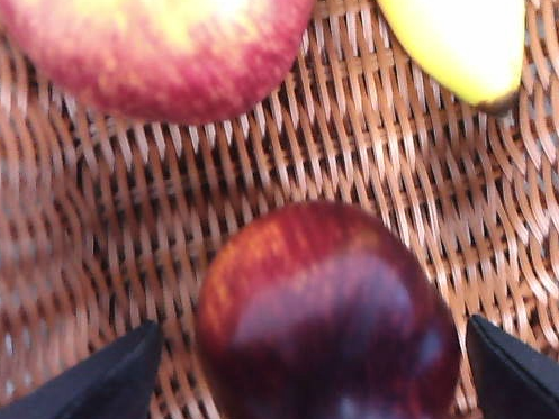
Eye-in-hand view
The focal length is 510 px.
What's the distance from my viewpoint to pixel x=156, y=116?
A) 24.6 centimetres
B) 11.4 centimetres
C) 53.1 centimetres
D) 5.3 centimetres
B

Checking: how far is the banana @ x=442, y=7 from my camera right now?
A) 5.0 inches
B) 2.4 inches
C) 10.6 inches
A

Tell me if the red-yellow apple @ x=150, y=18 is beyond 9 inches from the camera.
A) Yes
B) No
B

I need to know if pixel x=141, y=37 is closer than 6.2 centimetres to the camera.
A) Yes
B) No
B

